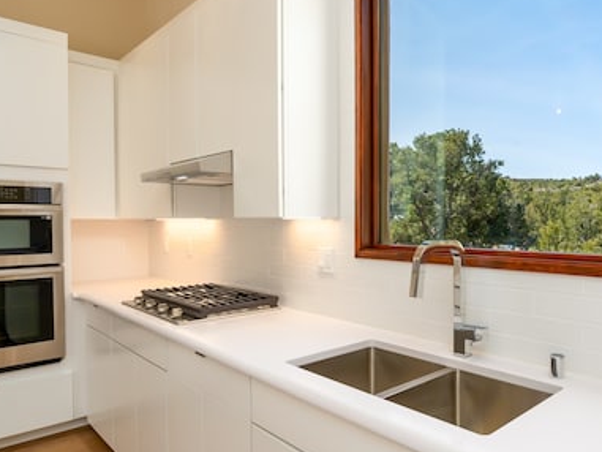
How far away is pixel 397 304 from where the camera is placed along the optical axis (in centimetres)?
179

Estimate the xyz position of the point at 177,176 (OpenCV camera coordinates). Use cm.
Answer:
(-59, -24, 246)

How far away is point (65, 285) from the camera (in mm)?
3011

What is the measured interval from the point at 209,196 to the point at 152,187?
444 mm

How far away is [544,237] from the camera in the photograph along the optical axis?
1433 millimetres

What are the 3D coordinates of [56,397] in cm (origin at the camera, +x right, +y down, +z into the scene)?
(-138, 99, 296)

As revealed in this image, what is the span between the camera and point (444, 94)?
5.83ft

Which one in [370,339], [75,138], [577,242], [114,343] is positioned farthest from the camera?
[75,138]

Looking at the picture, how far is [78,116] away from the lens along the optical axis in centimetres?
324

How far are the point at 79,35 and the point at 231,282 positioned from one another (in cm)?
217

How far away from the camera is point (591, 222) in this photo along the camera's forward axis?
4.32 ft

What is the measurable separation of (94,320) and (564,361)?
2.51m

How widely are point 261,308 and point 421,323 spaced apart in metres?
0.86

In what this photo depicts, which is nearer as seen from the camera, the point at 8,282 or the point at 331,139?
the point at 331,139

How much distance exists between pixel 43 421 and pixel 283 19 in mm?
2570

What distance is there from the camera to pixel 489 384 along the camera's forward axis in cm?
135

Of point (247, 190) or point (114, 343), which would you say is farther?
point (114, 343)

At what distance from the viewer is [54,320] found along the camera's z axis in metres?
2.97

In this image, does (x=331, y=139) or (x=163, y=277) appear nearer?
(x=331, y=139)

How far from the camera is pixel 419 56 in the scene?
1.88m

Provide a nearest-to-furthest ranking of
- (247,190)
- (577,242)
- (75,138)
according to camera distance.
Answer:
1. (577,242)
2. (247,190)
3. (75,138)

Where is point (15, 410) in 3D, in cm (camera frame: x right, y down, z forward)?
(-153, 101, 285)

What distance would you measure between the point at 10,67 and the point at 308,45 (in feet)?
5.92
